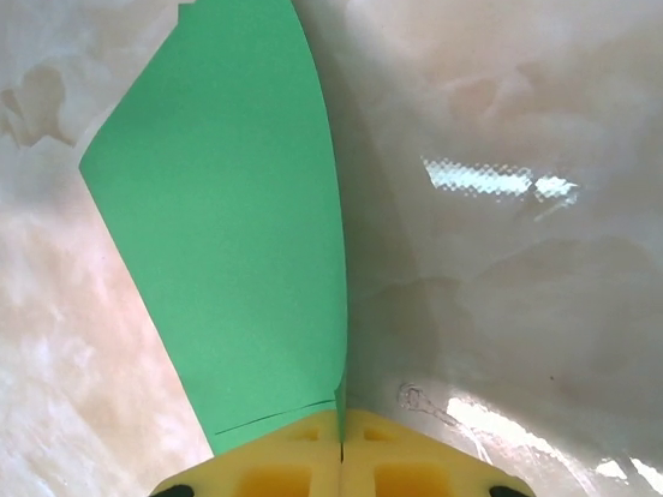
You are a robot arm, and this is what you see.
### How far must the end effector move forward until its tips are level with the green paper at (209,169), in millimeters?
56 millimeters

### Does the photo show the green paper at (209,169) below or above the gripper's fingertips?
above

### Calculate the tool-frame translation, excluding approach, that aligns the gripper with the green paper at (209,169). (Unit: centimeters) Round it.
4 centimeters left / 4 centimeters up

